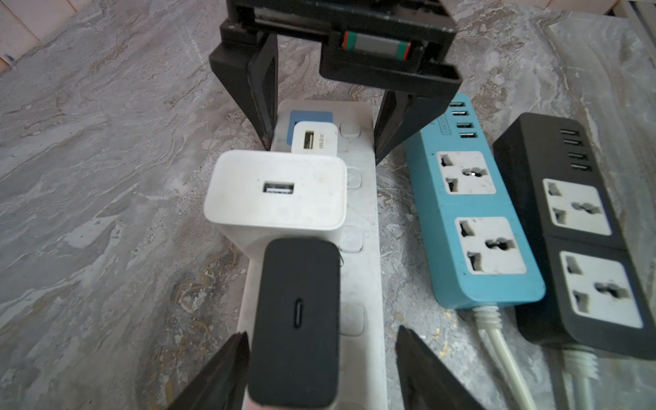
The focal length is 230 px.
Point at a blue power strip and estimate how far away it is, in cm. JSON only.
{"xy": [472, 213], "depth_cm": 14.7}
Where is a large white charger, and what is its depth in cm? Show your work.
Pixel: (277, 191)
Edges: (204, 203), (346, 210)
Apparent size = √((346 - 204)² + (210 - 203)²) = 142 px
True size ≈ 5.3 cm
Distance = focal length × true size / apparent size = 230 × 5.3 / 142 = 8.6 cm
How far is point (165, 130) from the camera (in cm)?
21.8
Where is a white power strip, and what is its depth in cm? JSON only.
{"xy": [359, 284], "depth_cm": 12.7}
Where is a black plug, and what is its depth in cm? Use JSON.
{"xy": [298, 319], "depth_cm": 7.2}
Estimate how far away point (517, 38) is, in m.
0.28
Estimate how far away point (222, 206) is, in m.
0.09
